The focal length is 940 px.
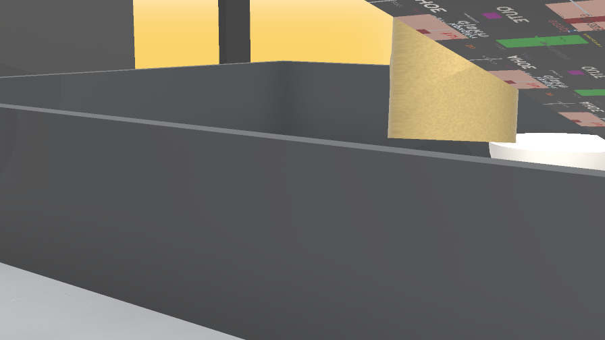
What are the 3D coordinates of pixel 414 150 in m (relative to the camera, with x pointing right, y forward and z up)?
(0.034, 0.289, 0.006)

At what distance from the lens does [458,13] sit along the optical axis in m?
0.354

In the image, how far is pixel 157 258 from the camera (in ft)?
1.208

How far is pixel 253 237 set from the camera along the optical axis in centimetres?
33.1

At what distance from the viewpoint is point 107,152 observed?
0.381m

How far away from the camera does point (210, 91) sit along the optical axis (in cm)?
77.5

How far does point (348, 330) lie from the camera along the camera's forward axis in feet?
1.007

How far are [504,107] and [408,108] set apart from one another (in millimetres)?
53

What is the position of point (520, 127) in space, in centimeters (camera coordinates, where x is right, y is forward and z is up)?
(16.0, 69.1, 3.2)

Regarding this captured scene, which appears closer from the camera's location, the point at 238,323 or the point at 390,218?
the point at 390,218

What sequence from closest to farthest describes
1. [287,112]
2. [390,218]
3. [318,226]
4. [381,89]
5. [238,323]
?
[390,218], [318,226], [238,323], [381,89], [287,112]

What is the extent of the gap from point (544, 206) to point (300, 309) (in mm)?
101

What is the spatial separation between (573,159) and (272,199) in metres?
0.266

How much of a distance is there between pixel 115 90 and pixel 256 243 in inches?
15.78

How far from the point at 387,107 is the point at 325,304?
1.542 ft

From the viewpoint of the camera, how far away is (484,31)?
37.1cm

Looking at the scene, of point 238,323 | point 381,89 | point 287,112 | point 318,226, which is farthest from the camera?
point 287,112

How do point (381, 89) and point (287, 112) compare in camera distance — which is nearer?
point (381, 89)

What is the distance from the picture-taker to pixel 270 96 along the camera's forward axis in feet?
2.722

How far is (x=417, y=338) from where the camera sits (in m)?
0.289

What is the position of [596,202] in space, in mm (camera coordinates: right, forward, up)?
(77, 245, -8)

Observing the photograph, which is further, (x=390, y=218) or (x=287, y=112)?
(x=287, y=112)

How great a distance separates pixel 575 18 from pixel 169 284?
182mm
